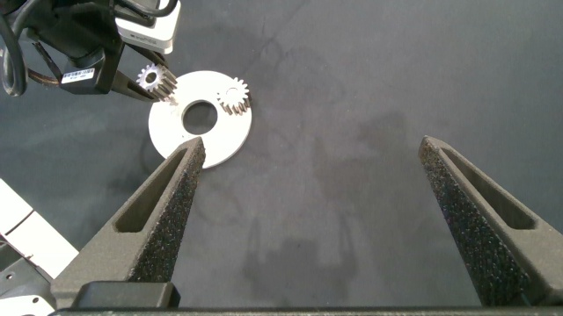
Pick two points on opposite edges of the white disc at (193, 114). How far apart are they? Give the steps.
Physical span ≈ 13.9 cm
Edges: (153, 104), (249, 130)
Span in pixels = √((249 - 153)² + (130 - 104)²) = 99 px
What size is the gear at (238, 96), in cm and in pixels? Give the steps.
Physical span ≈ 4.1 cm
Edges: (223, 109), (248, 88)
Span in pixels = √((248 - 223)² + (109 - 88)²) = 33 px
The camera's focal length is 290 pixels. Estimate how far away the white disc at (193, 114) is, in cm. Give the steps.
Depth = focal length · physical span / span in pixels = 290 · 13.9 / 99 = 40.7 cm
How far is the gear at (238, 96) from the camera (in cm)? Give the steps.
Depth = focal length · physical span / span in pixels = 290 · 4.1 / 33 = 36.0 cm
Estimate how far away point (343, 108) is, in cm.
37.9
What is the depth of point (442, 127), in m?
0.365
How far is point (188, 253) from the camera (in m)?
0.345
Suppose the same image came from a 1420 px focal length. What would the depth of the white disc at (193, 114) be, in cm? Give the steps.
Depth = focal length · physical span / span in pixels = 1420 · 13.9 / 99 = 199.4 cm
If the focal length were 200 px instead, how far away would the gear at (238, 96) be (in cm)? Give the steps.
Depth = focal length · physical span / span in pixels = 200 · 4.1 / 33 = 24.8 cm
